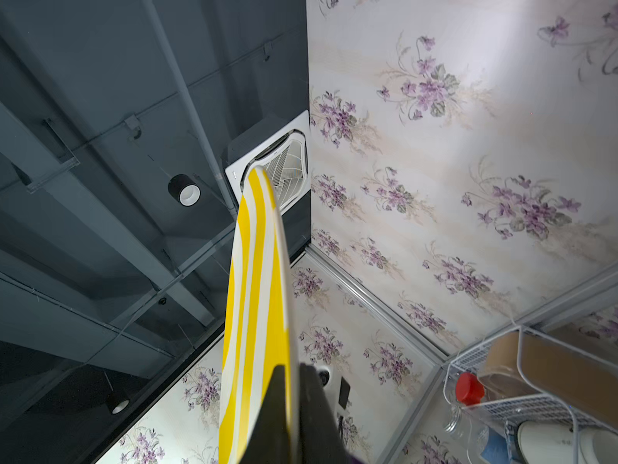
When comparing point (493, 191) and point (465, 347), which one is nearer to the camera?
point (493, 191)

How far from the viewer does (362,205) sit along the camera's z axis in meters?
0.669

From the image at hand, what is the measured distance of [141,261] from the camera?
82.63 inches

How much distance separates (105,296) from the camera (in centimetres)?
236.8

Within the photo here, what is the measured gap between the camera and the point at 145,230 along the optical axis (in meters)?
2.444

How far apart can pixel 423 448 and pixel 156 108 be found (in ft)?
8.125

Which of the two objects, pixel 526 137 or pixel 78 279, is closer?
pixel 526 137

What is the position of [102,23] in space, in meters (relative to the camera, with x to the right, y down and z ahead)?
(-1.312, -1.225, 1.534)

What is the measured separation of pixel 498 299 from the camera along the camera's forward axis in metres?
0.554

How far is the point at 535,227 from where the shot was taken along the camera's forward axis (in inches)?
16.63

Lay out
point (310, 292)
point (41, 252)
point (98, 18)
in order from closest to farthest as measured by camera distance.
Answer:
point (310, 292)
point (98, 18)
point (41, 252)

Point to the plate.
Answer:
(257, 300)

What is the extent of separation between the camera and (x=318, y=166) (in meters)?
0.700

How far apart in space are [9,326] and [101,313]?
73.0 centimetres

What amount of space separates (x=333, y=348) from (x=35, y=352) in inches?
114.90

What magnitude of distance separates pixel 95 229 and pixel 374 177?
196.0 cm

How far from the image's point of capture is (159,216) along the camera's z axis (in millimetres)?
2489

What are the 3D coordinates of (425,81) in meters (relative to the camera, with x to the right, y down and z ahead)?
(0.172, -0.210, 0.402)
